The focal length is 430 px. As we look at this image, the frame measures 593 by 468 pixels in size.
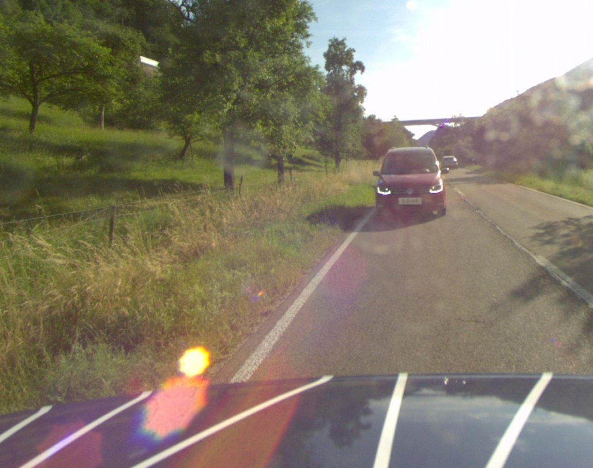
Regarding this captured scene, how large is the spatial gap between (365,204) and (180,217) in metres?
5.92

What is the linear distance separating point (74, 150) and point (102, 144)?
9.53 ft

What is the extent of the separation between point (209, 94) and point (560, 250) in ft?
29.2

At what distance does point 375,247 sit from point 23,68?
2040cm

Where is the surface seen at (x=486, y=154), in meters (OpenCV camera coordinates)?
(26.00, -10.41, 53.37)

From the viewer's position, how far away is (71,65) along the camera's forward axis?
2052cm

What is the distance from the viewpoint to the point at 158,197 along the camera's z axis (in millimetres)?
15077

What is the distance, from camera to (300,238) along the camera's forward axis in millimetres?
8732

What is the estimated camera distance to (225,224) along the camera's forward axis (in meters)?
9.29

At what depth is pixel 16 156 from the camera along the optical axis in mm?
15928

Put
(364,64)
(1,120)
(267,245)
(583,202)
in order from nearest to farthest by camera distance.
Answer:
(267,245), (583,202), (1,120), (364,64)

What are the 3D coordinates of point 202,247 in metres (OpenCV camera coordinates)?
(-1.61, 0.21, 8.92)

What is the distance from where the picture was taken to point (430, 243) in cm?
772

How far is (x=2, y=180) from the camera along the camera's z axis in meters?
14.0

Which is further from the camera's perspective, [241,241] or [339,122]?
[339,122]

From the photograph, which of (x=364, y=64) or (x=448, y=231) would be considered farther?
(x=364, y=64)

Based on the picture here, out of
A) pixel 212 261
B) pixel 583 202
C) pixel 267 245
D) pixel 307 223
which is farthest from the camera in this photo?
pixel 583 202

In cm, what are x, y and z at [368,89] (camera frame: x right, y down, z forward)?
(516, -1013, 2905)

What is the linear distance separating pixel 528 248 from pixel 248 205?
7403 millimetres

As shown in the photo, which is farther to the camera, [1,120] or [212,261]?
[1,120]

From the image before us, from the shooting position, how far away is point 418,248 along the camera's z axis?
7417 mm

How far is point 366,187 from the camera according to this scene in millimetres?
18241

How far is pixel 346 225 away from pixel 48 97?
59.5ft
